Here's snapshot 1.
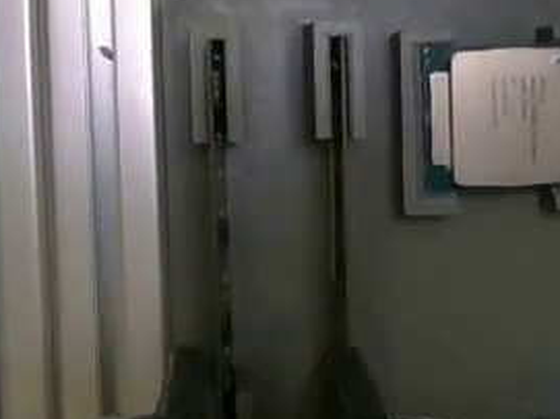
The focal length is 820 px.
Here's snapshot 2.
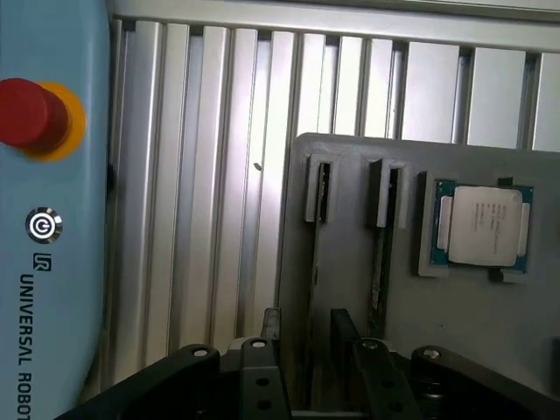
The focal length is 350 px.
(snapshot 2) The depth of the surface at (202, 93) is 20 centimetres.
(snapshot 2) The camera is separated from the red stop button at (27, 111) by 14 centimetres.
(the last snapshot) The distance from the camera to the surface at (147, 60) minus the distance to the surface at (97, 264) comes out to 3 centimetres.
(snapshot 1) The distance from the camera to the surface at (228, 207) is 26 centimetres.
